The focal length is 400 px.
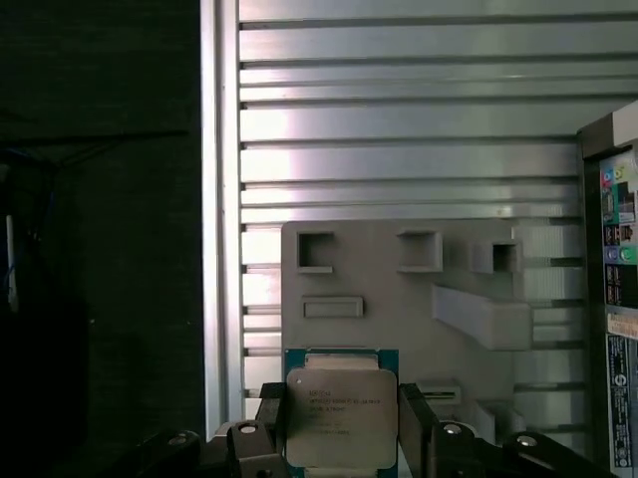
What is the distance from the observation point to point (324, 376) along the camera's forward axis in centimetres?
15.0

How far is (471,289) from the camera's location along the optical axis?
0.371m

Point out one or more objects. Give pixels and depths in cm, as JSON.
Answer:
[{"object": "cpu", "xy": [341, 419], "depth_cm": 14.9}]

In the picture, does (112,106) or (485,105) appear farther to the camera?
(112,106)

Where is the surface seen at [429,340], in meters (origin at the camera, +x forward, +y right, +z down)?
(0.370, 0.105, 0.091)

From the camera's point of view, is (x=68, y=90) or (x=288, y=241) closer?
(x=288, y=241)

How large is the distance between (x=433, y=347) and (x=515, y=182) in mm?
177

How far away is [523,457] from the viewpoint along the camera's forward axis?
0.102 m

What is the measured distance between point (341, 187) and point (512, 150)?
0.558ft

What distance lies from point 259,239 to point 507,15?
32.8cm

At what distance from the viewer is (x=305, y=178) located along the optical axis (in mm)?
383

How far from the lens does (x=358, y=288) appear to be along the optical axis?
1.221ft

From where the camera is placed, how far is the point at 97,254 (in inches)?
47.92

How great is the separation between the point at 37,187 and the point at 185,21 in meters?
0.684

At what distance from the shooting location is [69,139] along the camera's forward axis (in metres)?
1.026

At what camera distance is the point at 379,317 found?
371 mm

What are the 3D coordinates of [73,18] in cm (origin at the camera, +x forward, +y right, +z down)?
(124.8, -77.8, -71.8)

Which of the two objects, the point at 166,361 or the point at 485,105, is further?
the point at 166,361
